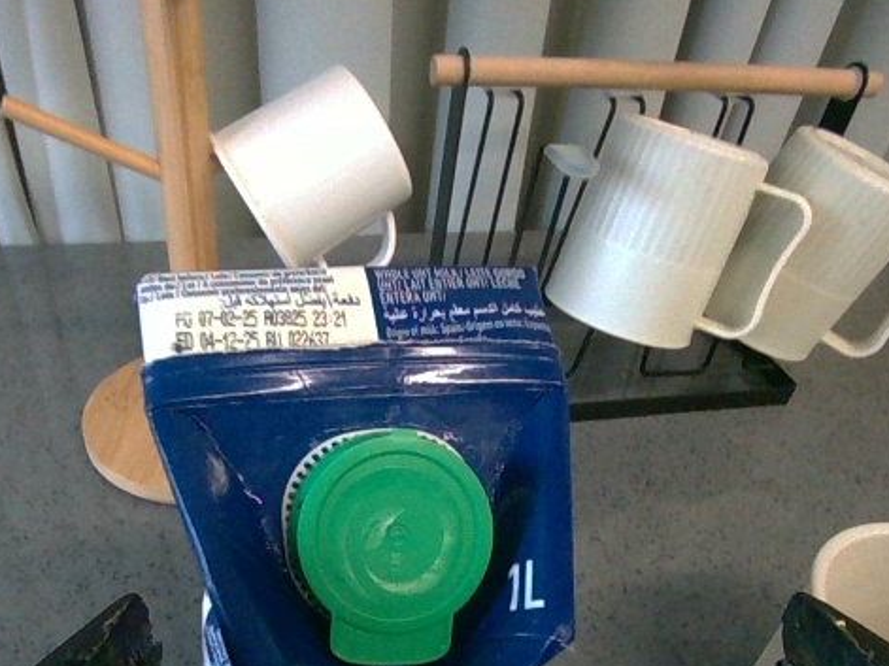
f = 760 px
Only counting the approach direction, the small plain white cup at x=871, y=208 is forward of the fingertip plane by 28.4 cm.
The lateral shift required before the jaws line up with the small plain white cup at x=871, y=208 is 22.0 cm to the right.
